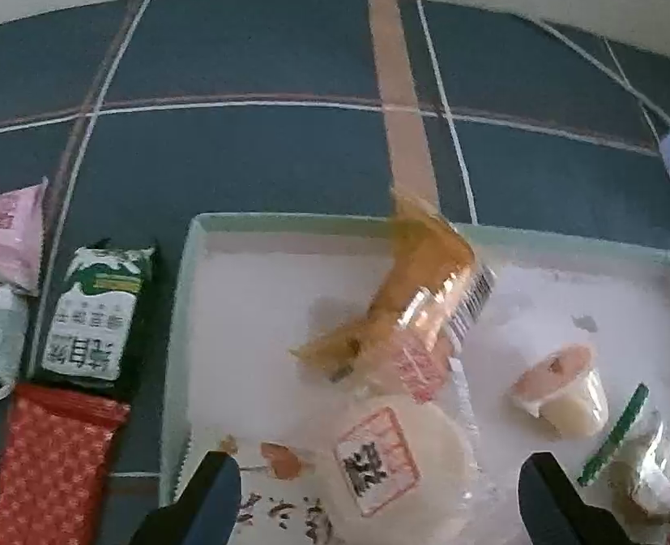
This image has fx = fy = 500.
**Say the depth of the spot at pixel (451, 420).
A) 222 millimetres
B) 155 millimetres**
B) 155 millimetres

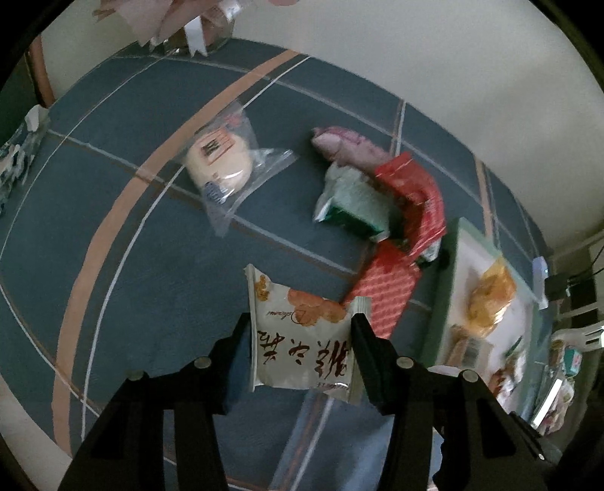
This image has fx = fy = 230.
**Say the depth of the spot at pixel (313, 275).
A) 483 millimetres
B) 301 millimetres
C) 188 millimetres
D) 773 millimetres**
C) 188 millimetres

